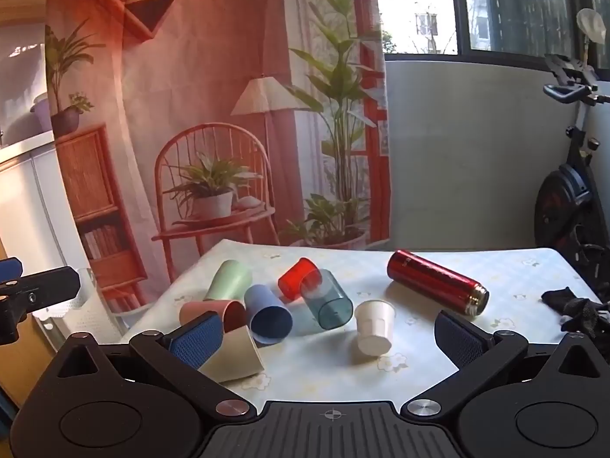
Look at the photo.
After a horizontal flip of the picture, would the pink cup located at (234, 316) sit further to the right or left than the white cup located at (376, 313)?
right

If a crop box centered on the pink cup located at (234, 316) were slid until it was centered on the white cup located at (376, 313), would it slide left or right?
right

